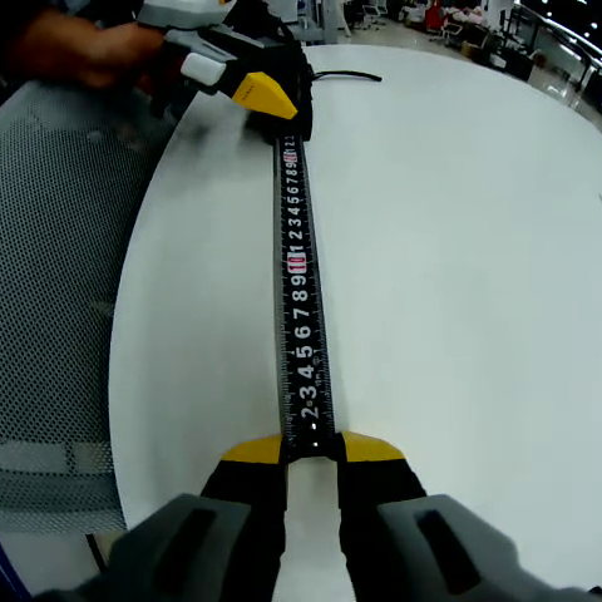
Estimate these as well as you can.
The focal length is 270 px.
Q1. Tell me the width of the tape measure in the real world.
A1. 2.3 cm.

Q2. For this image, determine the depth of the tape measure.
A2. 12.2 cm.

